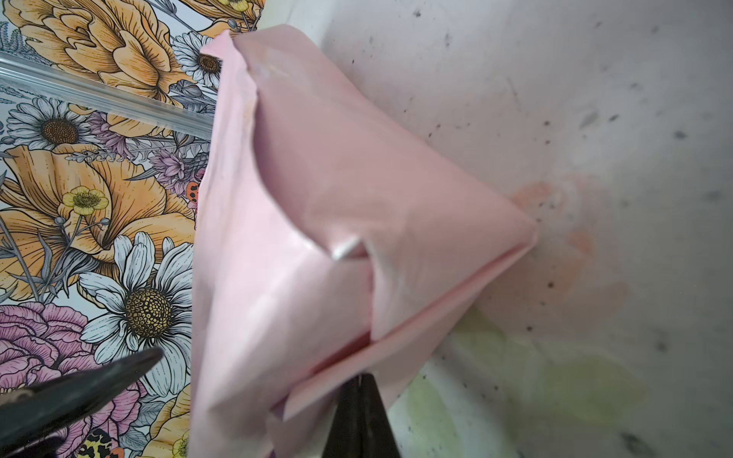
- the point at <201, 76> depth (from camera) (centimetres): 57.3
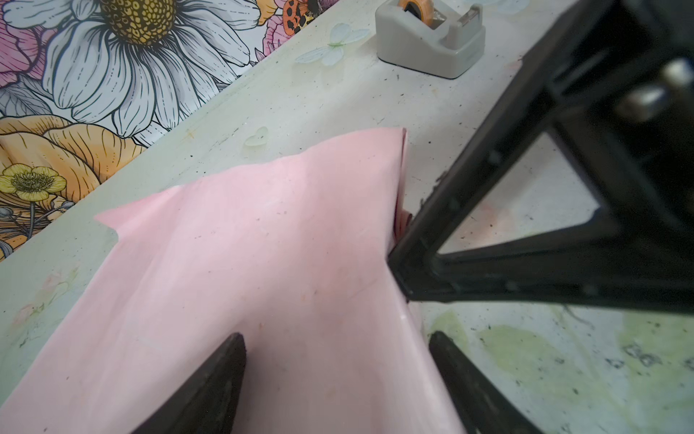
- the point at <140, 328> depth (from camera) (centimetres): 11.7
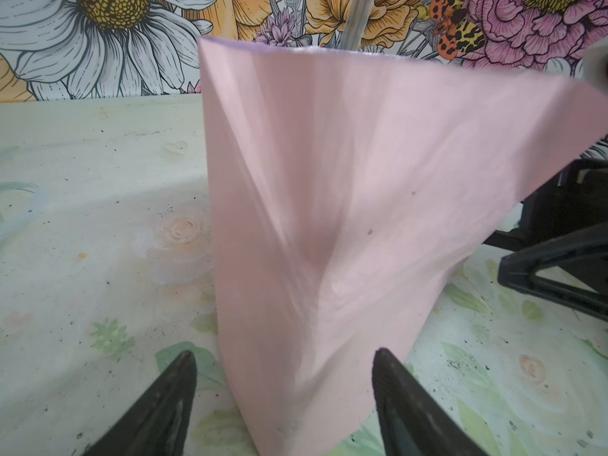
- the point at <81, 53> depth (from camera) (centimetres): 37.6
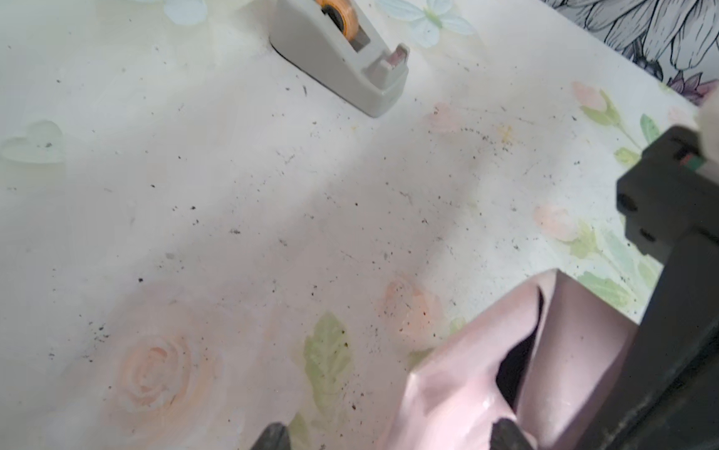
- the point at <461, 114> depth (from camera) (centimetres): 38.6
